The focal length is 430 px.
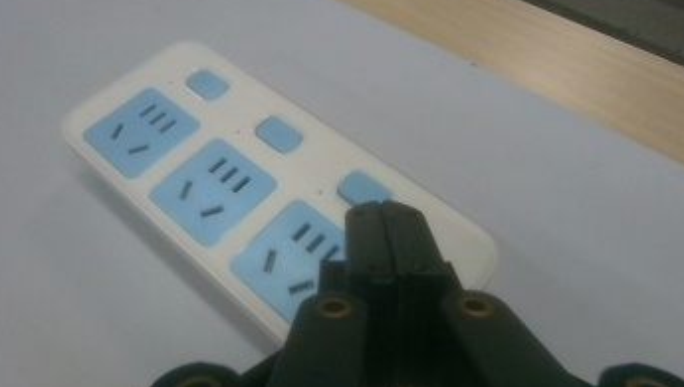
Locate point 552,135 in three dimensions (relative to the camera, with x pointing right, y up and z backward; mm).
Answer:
(100, 27, -206)

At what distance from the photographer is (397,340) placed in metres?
0.08

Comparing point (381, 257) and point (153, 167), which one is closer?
point (381, 257)

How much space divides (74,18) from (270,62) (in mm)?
123

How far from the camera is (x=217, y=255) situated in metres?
0.14

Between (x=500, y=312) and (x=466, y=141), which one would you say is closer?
(x=500, y=312)

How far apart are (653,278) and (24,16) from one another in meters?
0.35

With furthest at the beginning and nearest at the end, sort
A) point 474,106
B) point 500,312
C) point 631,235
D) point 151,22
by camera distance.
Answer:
point 151,22
point 474,106
point 631,235
point 500,312

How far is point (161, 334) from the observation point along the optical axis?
157 mm

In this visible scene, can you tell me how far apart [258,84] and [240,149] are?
1.39 inches

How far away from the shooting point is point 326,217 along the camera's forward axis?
0.15m

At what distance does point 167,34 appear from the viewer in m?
0.24

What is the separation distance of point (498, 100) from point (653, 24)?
1477mm

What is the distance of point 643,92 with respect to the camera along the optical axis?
0.821ft

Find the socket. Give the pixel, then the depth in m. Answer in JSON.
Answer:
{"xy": [284, 255], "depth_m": 0.141}

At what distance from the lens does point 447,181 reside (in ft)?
0.63

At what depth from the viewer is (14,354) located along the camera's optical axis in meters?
0.15

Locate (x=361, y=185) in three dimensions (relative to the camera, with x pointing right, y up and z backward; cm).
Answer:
(0.7, 0.3, -15.4)
